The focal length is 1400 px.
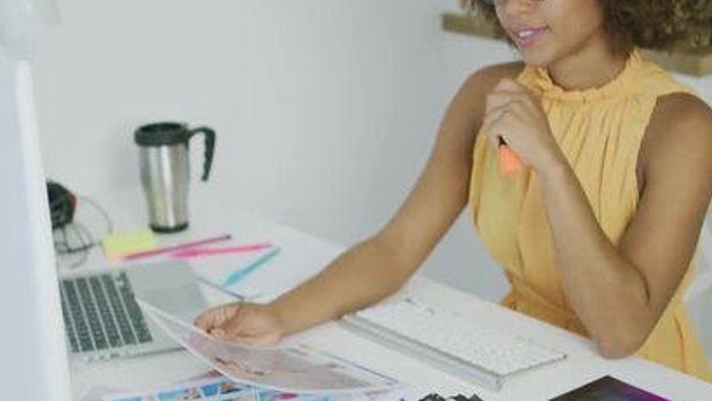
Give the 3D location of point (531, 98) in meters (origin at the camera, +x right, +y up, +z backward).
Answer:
(0.23, 0.13, -1.83)

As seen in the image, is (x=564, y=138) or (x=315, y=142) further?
(x=315, y=142)

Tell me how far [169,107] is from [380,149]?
51 centimetres

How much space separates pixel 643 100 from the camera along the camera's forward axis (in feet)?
6.24

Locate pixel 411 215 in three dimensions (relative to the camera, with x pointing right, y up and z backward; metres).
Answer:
(0.08, -0.02, -2.03)

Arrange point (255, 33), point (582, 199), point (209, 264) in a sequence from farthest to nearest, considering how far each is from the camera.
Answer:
point (255, 33)
point (209, 264)
point (582, 199)

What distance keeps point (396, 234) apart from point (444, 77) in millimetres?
923

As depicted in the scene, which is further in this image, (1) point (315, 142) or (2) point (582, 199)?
(1) point (315, 142)

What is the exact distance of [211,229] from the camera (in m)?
2.24

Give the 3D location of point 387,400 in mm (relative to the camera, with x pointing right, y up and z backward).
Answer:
(36, -229, -1609)

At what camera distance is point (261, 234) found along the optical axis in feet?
7.23

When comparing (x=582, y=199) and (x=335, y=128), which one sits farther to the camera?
(x=335, y=128)

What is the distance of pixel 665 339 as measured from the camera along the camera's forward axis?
1949 mm

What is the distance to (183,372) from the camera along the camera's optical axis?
5.63ft

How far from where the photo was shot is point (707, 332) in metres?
2.68

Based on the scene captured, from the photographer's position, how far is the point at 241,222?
89.3 inches

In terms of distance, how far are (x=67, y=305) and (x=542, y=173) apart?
67 centimetres

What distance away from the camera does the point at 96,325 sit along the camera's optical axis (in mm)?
1842

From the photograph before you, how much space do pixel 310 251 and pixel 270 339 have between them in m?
0.35

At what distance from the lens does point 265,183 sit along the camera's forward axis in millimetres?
2633

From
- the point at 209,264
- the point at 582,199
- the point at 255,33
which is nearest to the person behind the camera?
the point at 582,199

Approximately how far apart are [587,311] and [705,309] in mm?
1007

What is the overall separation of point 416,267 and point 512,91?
0.31 meters
